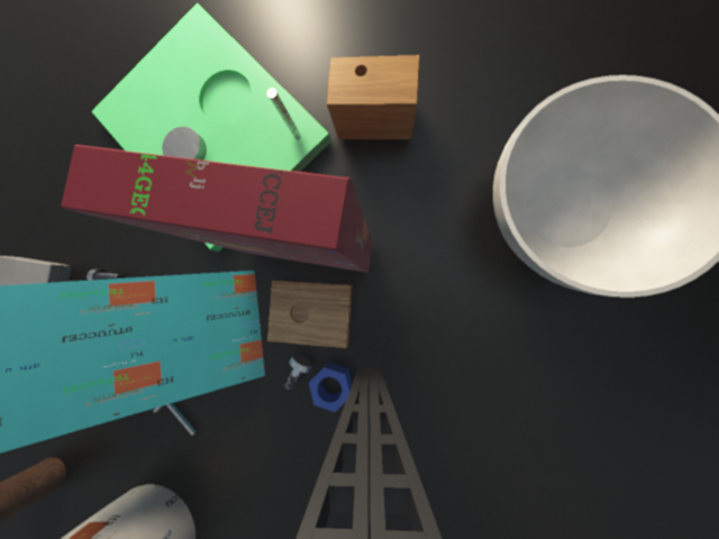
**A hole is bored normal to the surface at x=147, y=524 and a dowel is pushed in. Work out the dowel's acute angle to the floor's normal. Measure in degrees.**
86°

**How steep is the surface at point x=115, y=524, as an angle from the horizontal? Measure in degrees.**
87°

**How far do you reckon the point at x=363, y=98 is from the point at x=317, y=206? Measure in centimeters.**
15 cm

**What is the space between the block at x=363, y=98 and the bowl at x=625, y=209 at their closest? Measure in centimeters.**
7 cm

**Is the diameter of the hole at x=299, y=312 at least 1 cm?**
yes

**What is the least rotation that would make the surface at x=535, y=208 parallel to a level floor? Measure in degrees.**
0°

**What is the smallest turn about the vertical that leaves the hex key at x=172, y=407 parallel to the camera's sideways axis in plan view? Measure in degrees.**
44°

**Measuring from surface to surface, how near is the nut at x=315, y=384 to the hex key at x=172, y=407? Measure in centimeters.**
12 cm

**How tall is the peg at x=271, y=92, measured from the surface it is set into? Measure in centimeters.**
5 cm

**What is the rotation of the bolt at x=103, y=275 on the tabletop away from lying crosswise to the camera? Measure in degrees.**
3°

